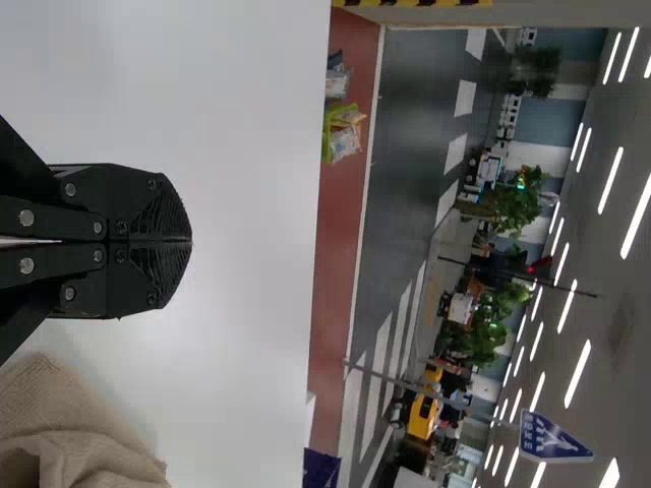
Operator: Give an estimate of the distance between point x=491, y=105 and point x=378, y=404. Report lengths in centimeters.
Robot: Just about 830.8 cm.
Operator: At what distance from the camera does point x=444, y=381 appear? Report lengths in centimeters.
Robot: Maybe 947.7 cm.
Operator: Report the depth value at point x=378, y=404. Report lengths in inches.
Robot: Around 233.1 in.
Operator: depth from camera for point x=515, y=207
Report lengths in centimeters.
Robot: Roughly 862.6 cm from the viewpoint.
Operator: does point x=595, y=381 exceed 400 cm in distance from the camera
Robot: yes
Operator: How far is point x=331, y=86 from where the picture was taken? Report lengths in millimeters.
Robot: Its depth is about 2027 mm.
